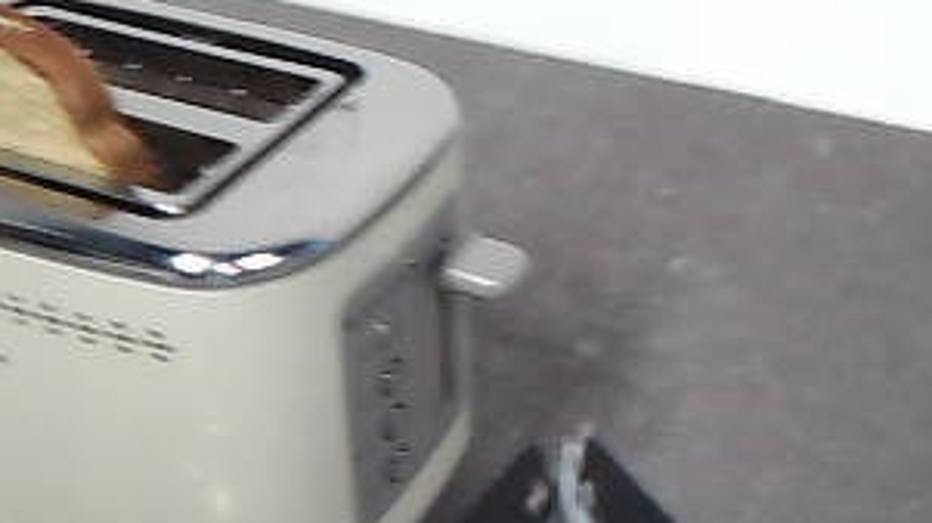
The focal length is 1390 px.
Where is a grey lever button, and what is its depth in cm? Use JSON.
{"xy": [487, 267], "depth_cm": 49.5}
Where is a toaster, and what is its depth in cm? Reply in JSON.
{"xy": [184, 391], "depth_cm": 44.6}
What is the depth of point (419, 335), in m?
0.505
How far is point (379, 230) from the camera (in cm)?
45.5
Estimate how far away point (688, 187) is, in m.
0.786
